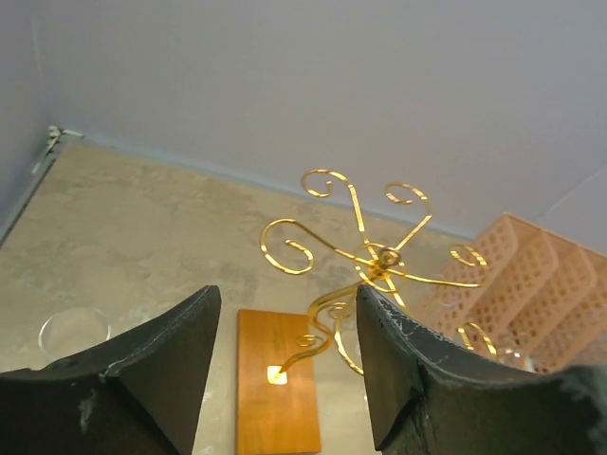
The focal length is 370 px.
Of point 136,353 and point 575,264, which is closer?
point 136,353

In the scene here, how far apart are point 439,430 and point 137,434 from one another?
5.9 centimetres

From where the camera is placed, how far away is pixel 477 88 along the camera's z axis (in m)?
0.711

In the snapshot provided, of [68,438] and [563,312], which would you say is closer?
[68,438]

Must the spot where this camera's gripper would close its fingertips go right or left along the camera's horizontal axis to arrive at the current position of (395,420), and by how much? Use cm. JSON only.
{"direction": "right", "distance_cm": 2.9}

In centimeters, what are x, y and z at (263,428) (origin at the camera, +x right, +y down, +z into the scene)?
(-6.2, 27.3, 50.4)

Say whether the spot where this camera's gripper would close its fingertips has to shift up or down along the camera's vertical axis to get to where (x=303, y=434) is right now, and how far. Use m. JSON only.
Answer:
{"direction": "down", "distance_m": 0.265}

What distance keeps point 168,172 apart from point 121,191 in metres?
0.104

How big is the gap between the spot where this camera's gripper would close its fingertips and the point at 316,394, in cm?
49.7

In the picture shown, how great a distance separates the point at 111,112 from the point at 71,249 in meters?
0.294

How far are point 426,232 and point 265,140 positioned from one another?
0.483 m

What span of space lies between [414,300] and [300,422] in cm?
37.9

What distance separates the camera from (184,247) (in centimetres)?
66.3

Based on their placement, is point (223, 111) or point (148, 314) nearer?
point (148, 314)

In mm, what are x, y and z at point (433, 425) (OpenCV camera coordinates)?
(22, 33, 63)

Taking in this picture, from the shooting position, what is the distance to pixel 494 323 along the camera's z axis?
66.3 cm

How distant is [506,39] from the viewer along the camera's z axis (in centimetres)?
64.0

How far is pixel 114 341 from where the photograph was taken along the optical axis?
0.287 ft

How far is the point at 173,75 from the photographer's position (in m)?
0.666

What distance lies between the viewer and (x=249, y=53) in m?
0.643

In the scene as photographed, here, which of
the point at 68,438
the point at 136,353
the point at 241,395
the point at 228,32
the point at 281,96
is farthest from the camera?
the point at 281,96

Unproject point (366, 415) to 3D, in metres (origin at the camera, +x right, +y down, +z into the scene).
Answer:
(0.094, 0.299, 0.593)

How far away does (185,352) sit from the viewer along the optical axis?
10.3cm

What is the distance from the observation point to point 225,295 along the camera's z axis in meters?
0.635

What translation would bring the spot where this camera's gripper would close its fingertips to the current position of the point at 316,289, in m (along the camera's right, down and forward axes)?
(0.024, 0.089, 0.568)

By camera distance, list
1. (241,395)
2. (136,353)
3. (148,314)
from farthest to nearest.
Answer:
(148,314), (241,395), (136,353)

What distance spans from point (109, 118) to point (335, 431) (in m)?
0.705
